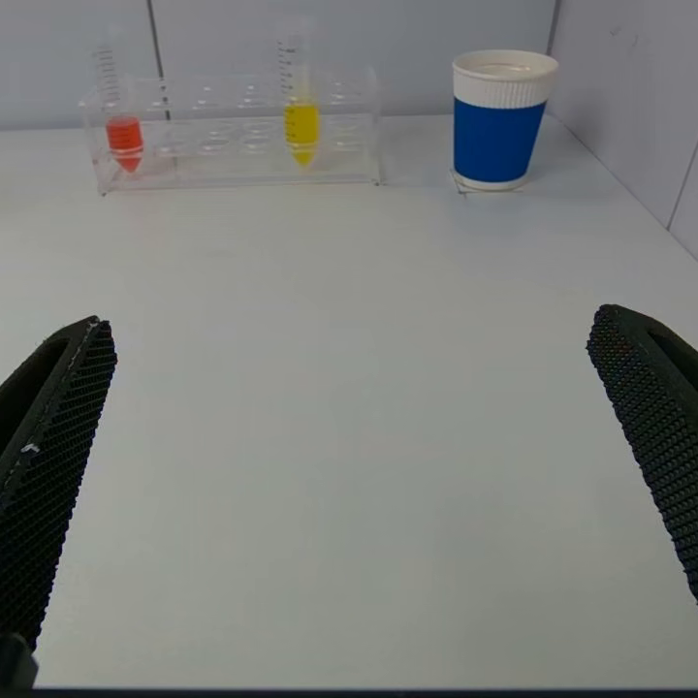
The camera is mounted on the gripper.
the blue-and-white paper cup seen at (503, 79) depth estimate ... 17.5 inches
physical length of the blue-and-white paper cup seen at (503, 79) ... 4.3 inches
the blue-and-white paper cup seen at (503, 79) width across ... 2.4 inches
